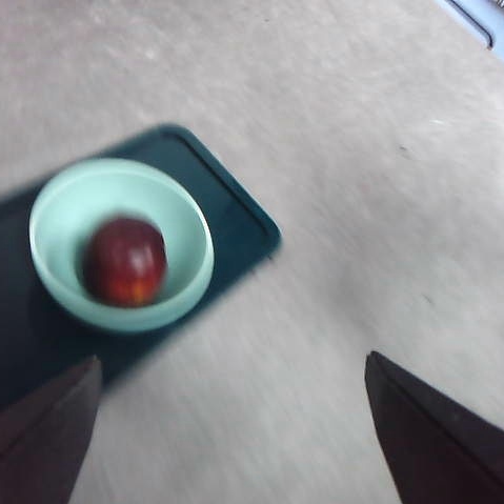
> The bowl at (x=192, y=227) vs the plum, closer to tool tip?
the plum
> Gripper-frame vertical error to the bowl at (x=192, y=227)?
down 3.9 cm
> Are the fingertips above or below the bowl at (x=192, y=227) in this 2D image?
below
